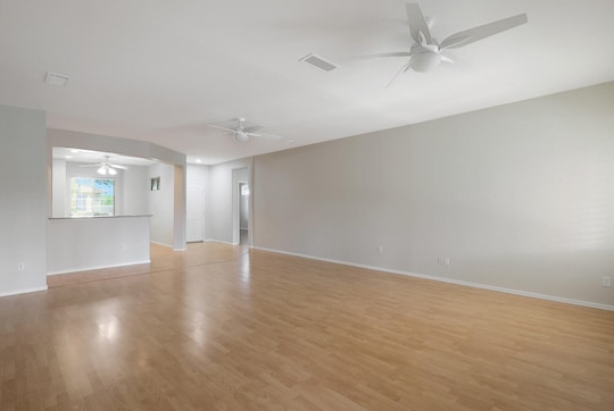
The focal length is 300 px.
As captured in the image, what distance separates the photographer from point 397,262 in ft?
18.6

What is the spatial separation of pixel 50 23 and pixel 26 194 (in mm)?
3439

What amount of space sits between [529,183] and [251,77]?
13.2 feet

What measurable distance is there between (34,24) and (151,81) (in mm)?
1124

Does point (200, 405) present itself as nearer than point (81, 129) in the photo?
Yes

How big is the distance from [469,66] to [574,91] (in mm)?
1911

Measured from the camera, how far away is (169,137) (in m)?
6.54

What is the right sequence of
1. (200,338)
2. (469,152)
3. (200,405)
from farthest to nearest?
(469,152)
(200,338)
(200,405)

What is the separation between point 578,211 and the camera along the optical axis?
12.0ft

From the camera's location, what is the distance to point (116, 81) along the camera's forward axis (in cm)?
349

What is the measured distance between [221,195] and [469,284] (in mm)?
8058

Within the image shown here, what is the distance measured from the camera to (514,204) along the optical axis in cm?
418

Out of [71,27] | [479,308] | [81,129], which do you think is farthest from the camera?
[81,129]

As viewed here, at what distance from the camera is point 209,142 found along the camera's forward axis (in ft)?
22.7

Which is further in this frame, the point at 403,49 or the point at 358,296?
the point at 358,296

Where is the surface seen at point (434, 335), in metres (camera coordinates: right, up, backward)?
(1.31, -1.32, -2.96)

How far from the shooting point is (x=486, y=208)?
4458 mm

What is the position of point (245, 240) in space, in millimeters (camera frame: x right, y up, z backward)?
(-2237, -1262, -11095)

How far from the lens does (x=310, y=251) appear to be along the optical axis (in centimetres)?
747

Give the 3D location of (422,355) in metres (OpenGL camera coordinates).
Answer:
(1.02, -1.32, -2.57)

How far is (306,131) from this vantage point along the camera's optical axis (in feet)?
19.5

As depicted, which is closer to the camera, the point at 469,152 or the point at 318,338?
the point at 318,338

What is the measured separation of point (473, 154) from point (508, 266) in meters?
1.78
